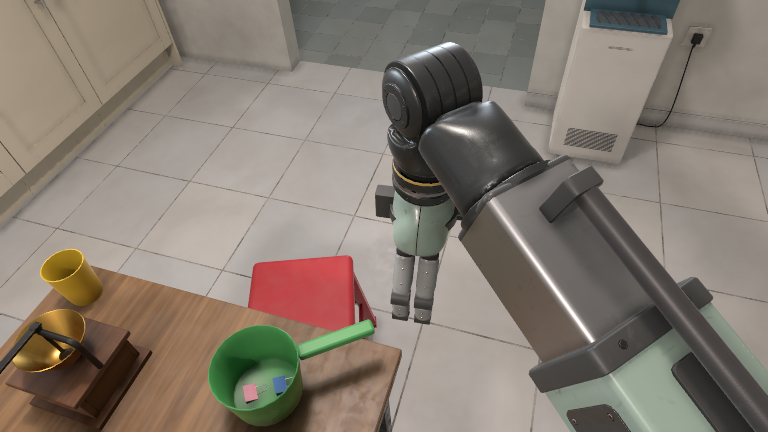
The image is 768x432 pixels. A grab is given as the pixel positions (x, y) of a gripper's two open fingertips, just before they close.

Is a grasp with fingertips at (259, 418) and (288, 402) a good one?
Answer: No

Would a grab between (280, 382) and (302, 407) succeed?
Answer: Yes

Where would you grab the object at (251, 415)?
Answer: [[273, 392], [288, 420]]

